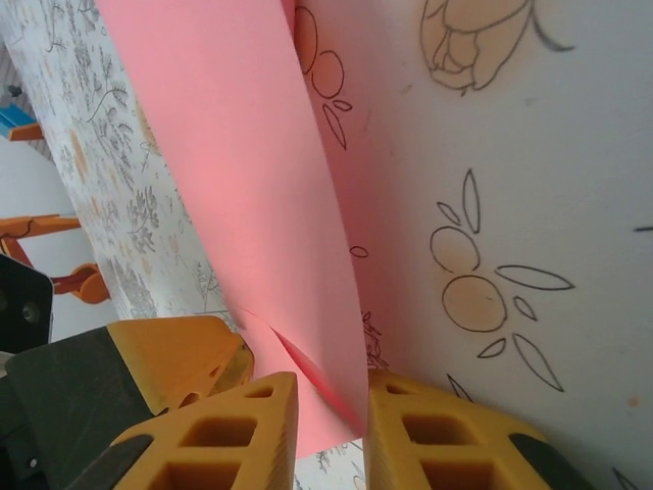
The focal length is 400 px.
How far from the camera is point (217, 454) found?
0.196ft

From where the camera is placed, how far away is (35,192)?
0.574m

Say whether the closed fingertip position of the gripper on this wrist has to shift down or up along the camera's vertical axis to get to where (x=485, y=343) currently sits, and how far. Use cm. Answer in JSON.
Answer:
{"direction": "up", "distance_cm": 1.7}

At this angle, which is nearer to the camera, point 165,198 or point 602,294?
point 602,294

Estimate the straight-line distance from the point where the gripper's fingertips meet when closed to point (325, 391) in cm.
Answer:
0.9

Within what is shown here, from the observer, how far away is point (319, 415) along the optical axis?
0.109m

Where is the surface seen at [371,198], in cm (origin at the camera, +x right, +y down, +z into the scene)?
(0.9, -0.9, 8.1)

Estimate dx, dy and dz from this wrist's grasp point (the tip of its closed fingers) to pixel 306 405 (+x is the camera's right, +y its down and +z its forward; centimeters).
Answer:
(-0.6, 1.1, 1.9)

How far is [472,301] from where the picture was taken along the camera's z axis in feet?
0.229

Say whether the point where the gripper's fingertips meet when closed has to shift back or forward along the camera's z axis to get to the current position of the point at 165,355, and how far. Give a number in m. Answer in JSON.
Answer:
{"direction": "forward", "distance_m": 0.033}

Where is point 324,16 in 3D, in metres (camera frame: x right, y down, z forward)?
(0.000, -0.042, 0.074)

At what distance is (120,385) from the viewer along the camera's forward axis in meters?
0.118

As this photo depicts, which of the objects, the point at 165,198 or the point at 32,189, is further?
the point at 32,189

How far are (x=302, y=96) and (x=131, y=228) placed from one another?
0.242 metres

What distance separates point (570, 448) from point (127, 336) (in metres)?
0.120

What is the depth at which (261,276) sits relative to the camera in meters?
0.110

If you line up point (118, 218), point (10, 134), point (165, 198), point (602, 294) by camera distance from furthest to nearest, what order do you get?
1. point (10, 134)
2. point (118, 218)
3. point (165, 198)
4. point (602, 294)

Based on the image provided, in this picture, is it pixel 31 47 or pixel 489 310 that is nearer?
pixel 489 310

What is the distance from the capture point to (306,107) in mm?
78

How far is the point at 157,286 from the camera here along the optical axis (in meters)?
0.274

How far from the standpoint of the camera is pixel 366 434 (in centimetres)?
8.3

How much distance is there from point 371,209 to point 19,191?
2.162 feet

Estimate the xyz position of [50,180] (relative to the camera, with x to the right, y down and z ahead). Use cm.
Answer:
(-40.9, -9.4, 58.8)

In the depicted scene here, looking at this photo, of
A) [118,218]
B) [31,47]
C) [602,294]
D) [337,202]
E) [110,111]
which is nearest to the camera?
[602,294]

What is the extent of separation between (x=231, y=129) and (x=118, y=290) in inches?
16.50

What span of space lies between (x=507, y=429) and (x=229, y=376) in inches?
4.21

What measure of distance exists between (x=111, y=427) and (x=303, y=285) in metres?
0.072
